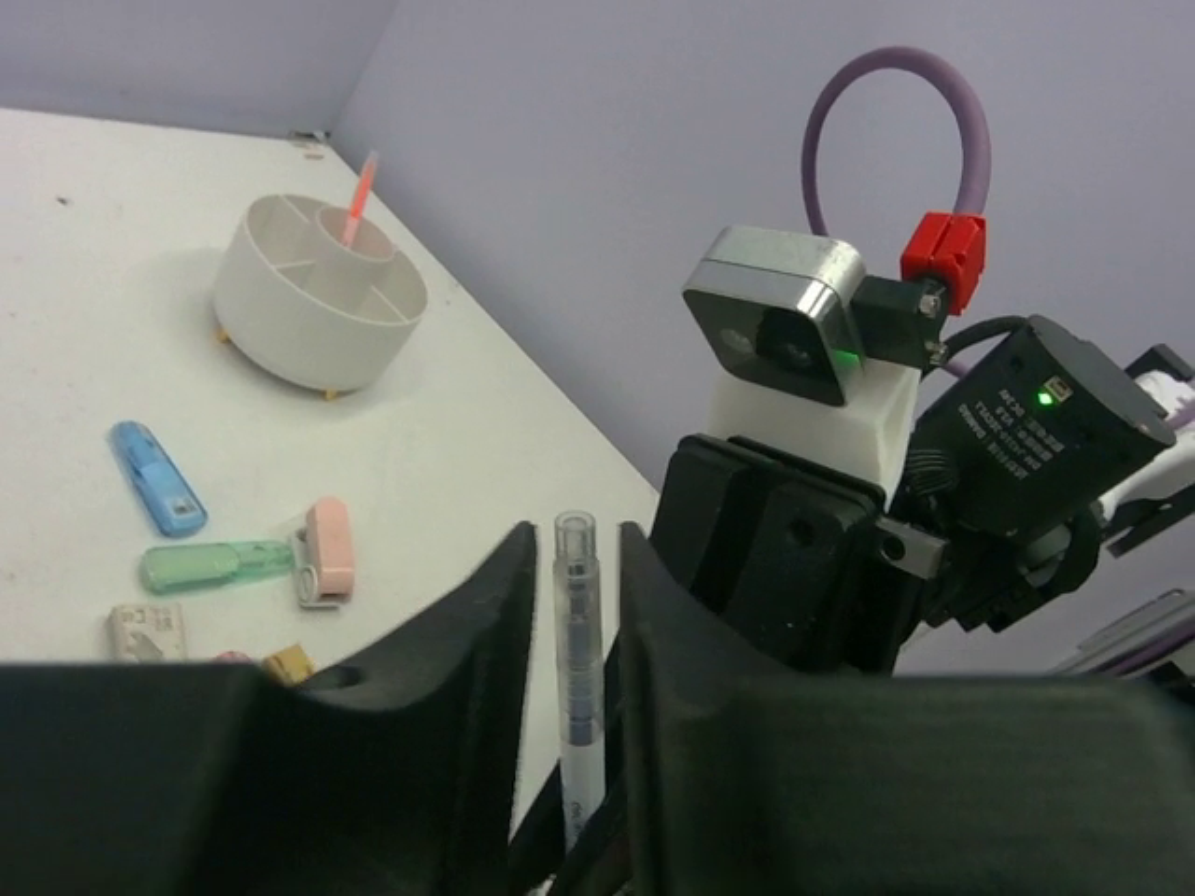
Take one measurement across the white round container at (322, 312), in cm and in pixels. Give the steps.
Physical span: about 10.7 cm
Opposite edges: (278, 373), (343, 245)
Apparent span = sqrt((343 - 278)^2 + (373 - 245)^2) = 144 px
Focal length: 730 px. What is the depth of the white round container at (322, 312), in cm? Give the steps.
Distance from the camera = focal length * physical span / apparent span = 730 * 10.7 / 144 = 54.2 cm
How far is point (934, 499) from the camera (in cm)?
23.8
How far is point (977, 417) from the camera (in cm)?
22.6
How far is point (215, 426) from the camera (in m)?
0.500
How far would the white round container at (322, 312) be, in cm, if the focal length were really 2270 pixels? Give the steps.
Distance from the camera = focal length * physical span / apparent span = 2270 * 10.7 / 144 = 168.7 cm
